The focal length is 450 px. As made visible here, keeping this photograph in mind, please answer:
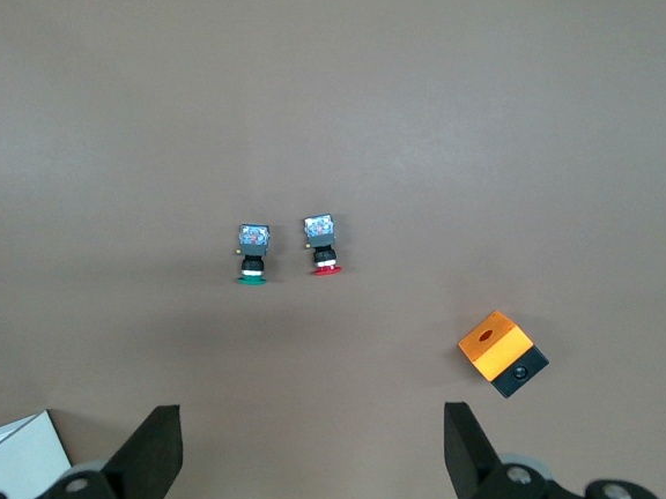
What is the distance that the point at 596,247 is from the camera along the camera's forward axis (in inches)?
23.39

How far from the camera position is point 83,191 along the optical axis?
1.975 feet

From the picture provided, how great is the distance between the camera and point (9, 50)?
0.580m

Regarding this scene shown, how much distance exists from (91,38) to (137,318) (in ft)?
1.218

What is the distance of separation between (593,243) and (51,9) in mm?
770

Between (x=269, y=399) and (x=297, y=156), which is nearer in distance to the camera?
(x=297, y=156)

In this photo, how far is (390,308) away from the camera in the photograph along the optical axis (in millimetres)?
613

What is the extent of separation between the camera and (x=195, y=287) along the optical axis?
61.5cm

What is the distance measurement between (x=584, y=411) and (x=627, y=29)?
51.7cm

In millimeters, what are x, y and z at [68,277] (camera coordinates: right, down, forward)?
(-363, 39, 618)

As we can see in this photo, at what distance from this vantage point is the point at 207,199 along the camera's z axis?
599 mm

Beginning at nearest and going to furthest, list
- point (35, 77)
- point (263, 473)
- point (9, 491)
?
point (9, 491) → point (35, 77) → point (263, 473)

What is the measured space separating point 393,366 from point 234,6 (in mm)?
520

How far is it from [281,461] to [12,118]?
0.595 meters

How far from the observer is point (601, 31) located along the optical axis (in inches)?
21.89

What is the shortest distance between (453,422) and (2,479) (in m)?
0.628

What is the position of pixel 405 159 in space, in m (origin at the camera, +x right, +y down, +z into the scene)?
(0.095, -0.118, 0.585)

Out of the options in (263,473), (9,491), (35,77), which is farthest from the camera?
(263,473)

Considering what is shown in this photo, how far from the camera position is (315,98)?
57.8 centimetres

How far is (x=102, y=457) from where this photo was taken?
2.138 ft

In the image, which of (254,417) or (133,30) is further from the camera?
(254,417)

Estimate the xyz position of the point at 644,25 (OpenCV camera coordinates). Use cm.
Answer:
(39.5, -28.4, 55.4)
